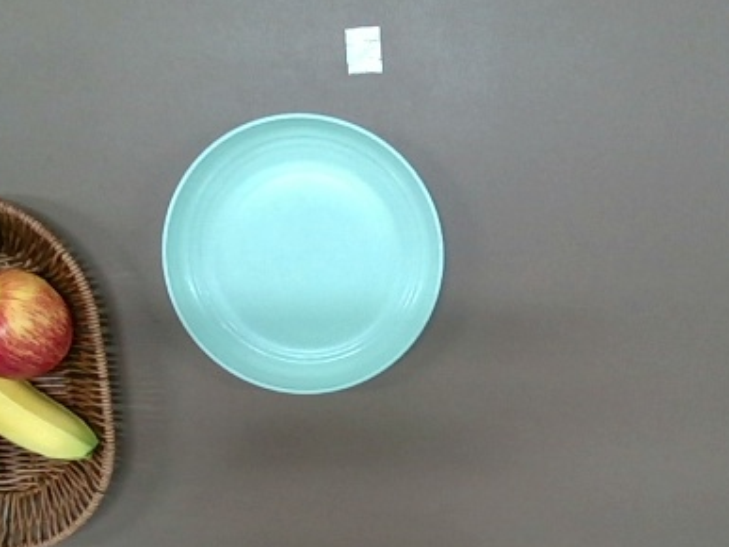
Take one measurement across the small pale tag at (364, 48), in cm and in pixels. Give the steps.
Real size ≈ 3.1 cm
Edge pixels: (364, 27), (364, 74)
Apparent size = 74 − 27 = 47 px
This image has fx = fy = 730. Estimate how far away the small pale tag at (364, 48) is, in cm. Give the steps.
Depth = focal length × real size ÷ apparent size = 730 × 3.1 ÷ 47 = 48.1 cm
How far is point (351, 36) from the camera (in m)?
0.499
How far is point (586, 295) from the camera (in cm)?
54.4
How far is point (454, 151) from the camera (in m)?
0.518
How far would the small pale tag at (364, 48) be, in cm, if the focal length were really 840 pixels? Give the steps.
Depth = focal length × real size ÷ apparent size = 840 × 3.1 ÷ 47 = 55.4 cm
